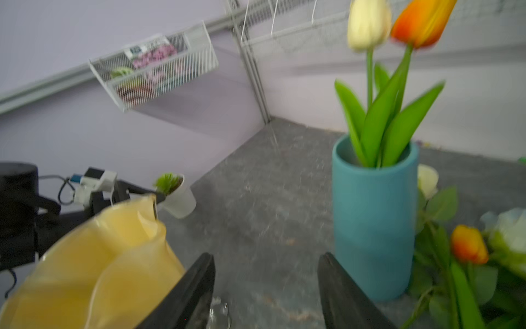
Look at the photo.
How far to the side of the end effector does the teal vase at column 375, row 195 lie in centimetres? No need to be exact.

9 centimetres right or so.

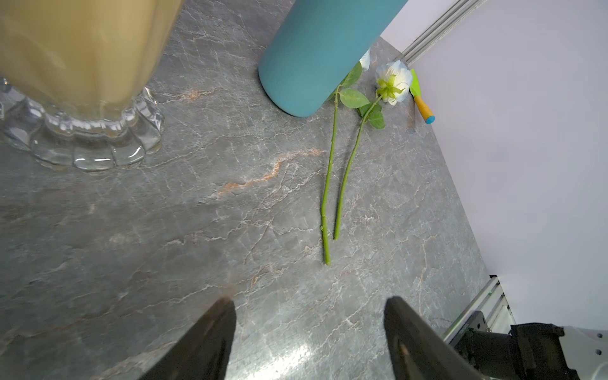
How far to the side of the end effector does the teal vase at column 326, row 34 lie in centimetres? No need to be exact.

2 centimetres right or so.

